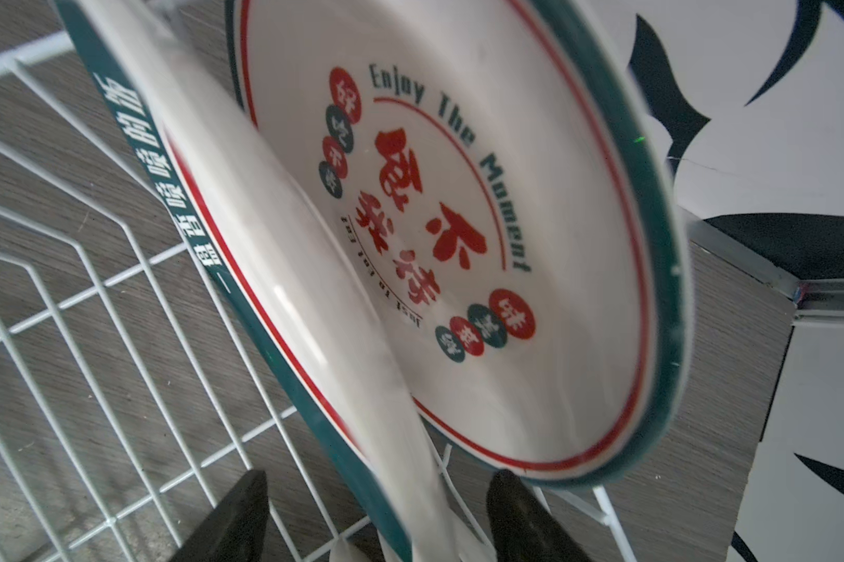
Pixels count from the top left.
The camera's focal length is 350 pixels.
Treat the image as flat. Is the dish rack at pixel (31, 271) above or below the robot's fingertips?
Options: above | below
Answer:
above
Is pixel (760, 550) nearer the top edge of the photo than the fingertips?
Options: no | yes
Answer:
no
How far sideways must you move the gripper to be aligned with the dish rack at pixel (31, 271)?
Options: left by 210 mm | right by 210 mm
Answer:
left by 210 mm
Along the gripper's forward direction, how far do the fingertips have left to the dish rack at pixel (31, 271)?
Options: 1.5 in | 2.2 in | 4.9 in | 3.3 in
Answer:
4.9 in
